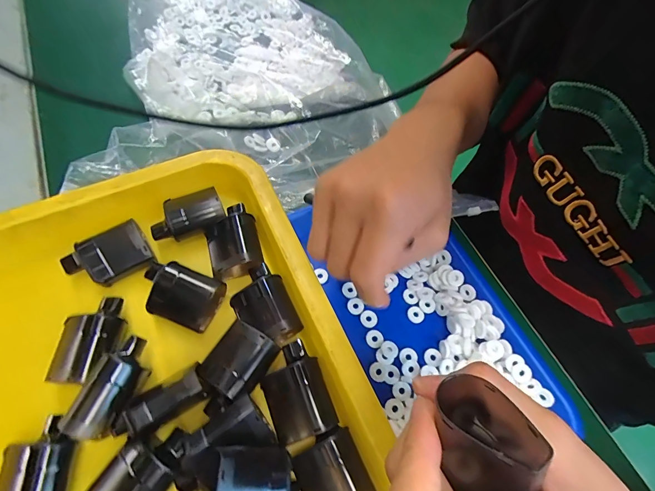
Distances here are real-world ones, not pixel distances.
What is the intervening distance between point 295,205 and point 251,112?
0.13 m

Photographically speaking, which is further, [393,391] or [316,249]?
[393,391]

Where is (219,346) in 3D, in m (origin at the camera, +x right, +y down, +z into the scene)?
(-0.070, 0.066, 0.221)

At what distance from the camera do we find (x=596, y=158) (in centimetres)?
22.8

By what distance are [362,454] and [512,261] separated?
41.3 centimetres

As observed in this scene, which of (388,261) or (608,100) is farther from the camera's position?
(608,100)

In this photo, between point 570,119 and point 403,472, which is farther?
point 570,119

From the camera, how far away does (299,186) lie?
32.4 cm

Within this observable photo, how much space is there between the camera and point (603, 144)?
0.22m

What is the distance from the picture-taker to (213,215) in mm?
262

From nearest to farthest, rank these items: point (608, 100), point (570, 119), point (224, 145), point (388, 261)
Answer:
point (388, 261)
point (608, 100)
point (570, 119)
point (224, 145)

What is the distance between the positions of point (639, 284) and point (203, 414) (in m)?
0.30

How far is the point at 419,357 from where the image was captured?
10.33 inches

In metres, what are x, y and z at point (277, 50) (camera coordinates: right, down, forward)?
(-0.063, -0.245, 0.425)

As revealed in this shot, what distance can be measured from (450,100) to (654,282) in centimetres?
18.7

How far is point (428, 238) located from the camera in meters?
0.19

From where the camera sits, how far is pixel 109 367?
18.7 cm

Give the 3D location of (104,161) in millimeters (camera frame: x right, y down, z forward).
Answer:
(-186, -70, 282)

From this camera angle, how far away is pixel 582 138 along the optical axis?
23.3cm

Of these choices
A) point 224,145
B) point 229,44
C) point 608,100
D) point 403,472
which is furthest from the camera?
point 229,44

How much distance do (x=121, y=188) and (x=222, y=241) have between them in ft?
0.29

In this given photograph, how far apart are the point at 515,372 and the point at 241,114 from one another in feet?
1.15

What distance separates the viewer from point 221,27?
0.45 m
